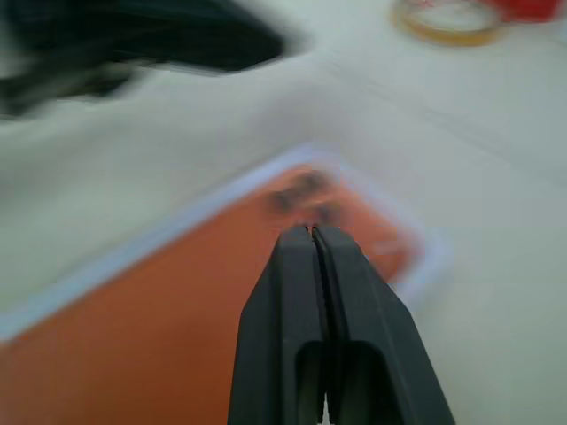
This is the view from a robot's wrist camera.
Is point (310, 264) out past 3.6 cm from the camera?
Yes
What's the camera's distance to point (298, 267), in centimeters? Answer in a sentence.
Relative to the camera, point (298, 267) sits at a depth of 7 cm.
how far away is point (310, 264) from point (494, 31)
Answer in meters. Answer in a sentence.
The real-world distance between point (494, 31) and point (310, 264) is approximately 0.40 m.
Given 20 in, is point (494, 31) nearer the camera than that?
Yes
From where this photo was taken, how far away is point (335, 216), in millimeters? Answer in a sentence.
Point (335, 216) sits 195 mm from the camera.
